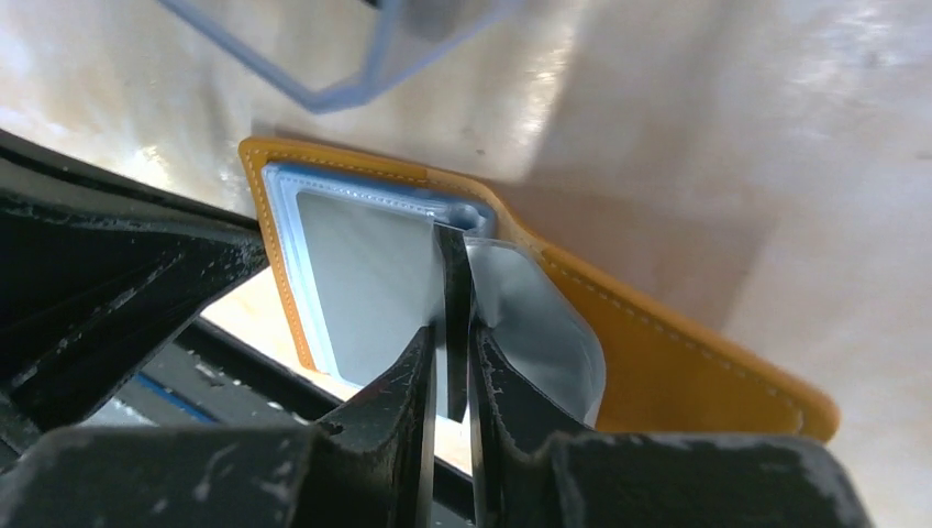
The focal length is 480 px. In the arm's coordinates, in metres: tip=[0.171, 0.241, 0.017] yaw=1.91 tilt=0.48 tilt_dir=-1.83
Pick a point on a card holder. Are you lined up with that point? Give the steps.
Card holder: pixel (687, 384)
Going straight down, the gripper lands at: (461, 320)
Gap right in the picture ≈ 0.066 m
Gap up in the picture ≈ 0.011 m (measured parallel to the ground, though from here the point appears below the landing spot)
Picture right, in the arm's axes = (cos(yaw), sin(yaw)) = (cos(1.91), sin(1.91)) = (-0.333, 0.943)
Picture up, in the arm's axes = (-sin(yaw), cos(yaw)) = (-0.943, -0.333)
Move = gap right × picture right + gap up × picture up = 0.066 × (-0.333, 0.943) + 0.011 × (-0.943, -0.333) = (-0.032, 0.059) m
New position = tip + move = (0.171, 0.241) + (-0.032, 0.059) = (0.139, 0.300) m
Length of the move = √((-0.032)² + 0.059²) = 0.067 m
Lined up (within 0.02 m)? 0.067 ≥ 0.02, so no
